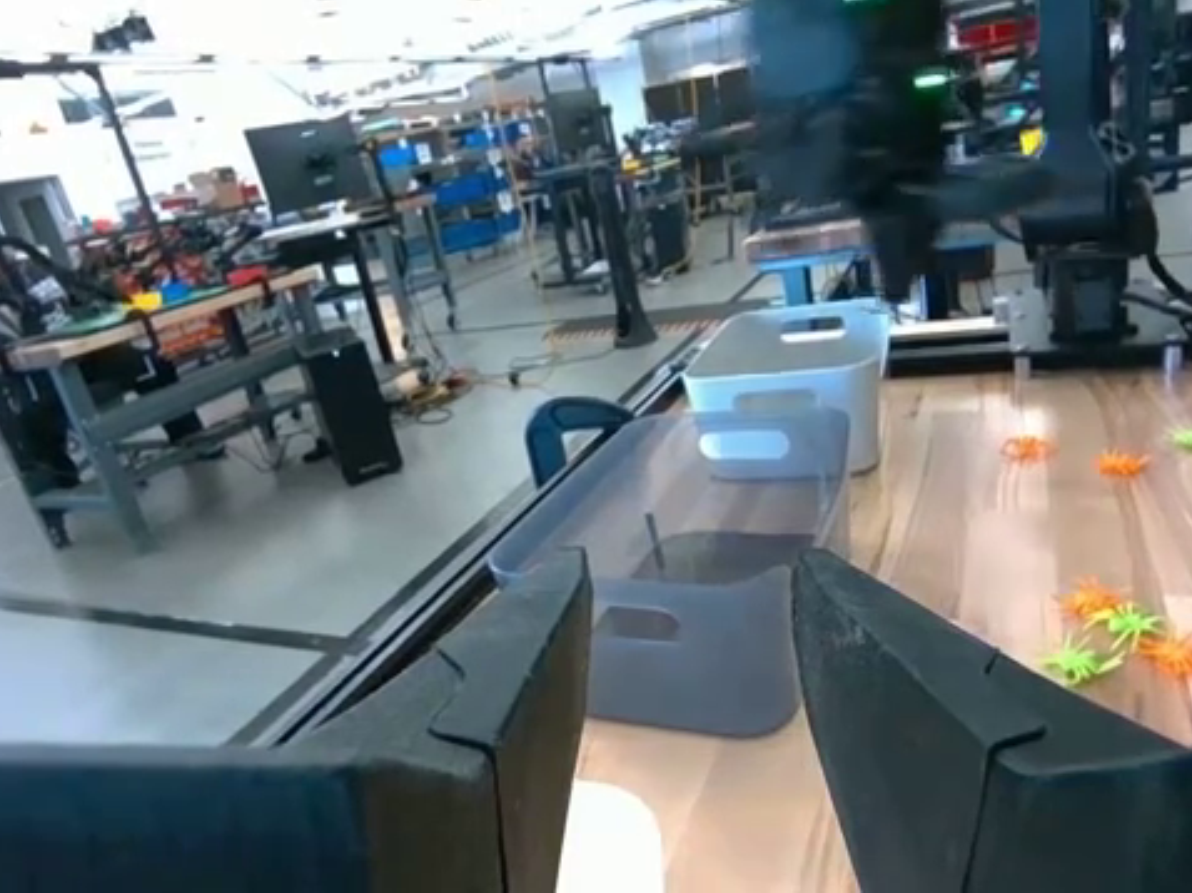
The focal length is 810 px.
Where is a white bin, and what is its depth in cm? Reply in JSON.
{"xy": [789, 342], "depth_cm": 71.3}
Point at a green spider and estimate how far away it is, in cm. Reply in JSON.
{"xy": [1128, 619], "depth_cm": 36.7}
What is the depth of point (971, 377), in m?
0.69
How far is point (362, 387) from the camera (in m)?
3.40
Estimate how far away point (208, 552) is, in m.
3.01
